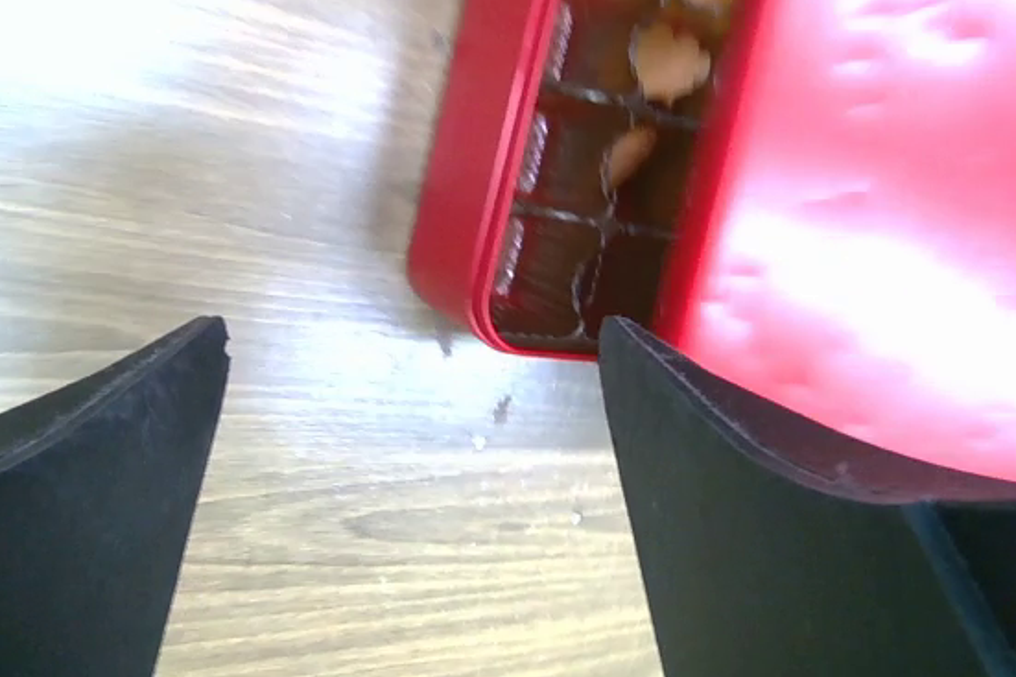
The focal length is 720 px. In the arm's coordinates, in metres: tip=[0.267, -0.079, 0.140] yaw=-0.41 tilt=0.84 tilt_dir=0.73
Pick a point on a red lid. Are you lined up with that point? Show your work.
Red lid: pixel (847, 277)
Spot straight below the gripper: (277, 257)
Error right in the picture ≈ 0.123 m
Error up in the picture ≈ 0.003 m
Picture right, in the arm's axes = (cos(yaw), sin(yaw)) = (cos(-0.41), sin(-0.41)) = (0.917, -0.399)
Picture up, in the arm's axes = (-sin(yaw), cos(yaw)) = (0.399, 0.917)
Move = error right × picture right + error up × picture up = 0.123 × (0.917, -0.399) + 0.003 × (0.399, 0.917) = (0.114, -0.046) m
Target = tip + move = (0.267, -0.079) + (0.114, -0.046) = (0.381, -0.125) m
Distance to move = √(0.114² + (-0.046)²) = 0.123 m
Lined up (within 0.02 m)? 0.123 ≥ 0.02, so no
